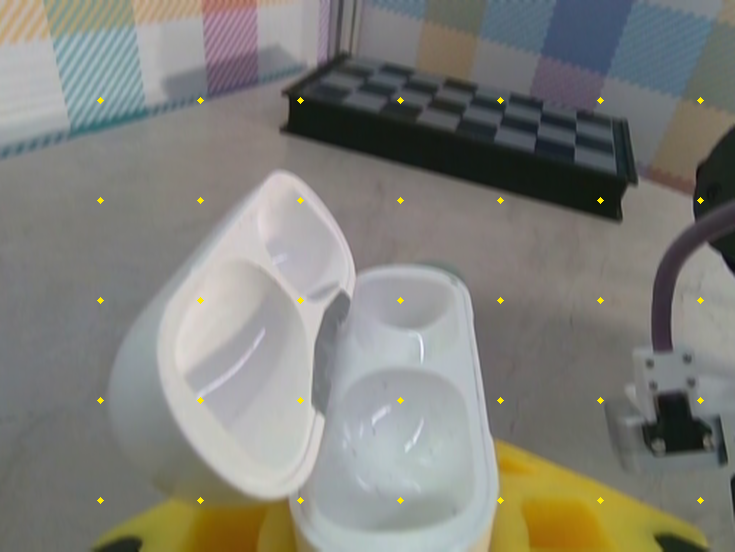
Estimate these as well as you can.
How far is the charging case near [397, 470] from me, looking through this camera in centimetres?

6.2

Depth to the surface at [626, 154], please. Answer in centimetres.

55.9

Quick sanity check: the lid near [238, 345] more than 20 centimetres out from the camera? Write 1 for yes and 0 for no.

0

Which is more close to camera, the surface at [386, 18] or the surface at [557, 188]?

surface at [557, 188]

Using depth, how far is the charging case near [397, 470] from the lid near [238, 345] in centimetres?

2.2

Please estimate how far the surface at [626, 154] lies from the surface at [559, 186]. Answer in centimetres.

8.9

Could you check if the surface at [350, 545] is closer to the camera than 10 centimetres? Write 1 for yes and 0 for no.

1

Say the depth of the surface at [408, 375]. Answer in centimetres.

7.4

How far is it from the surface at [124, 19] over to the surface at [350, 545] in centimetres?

62.6

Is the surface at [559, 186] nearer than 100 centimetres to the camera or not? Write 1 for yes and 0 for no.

1

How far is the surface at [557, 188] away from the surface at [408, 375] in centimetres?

50.3

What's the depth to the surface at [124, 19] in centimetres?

56.0

